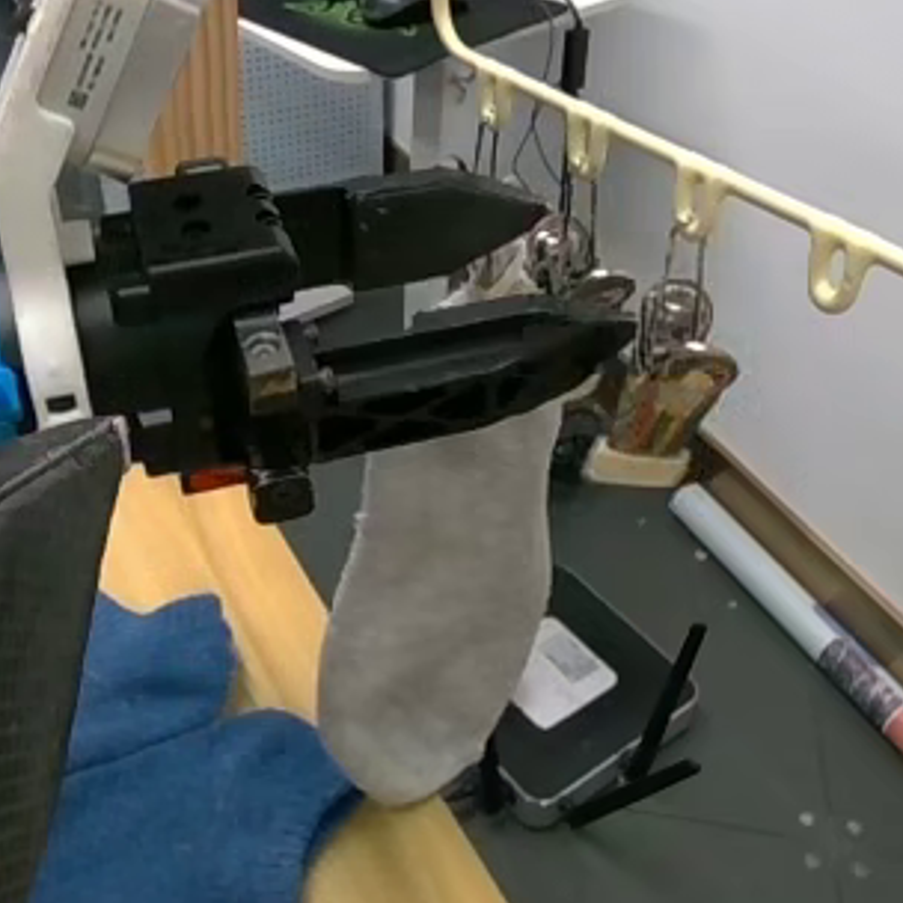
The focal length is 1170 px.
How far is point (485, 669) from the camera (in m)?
0.332
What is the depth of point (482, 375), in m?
0.217
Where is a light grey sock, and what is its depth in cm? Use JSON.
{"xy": [444, 565], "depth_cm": 29.8}
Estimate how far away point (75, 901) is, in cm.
34.3
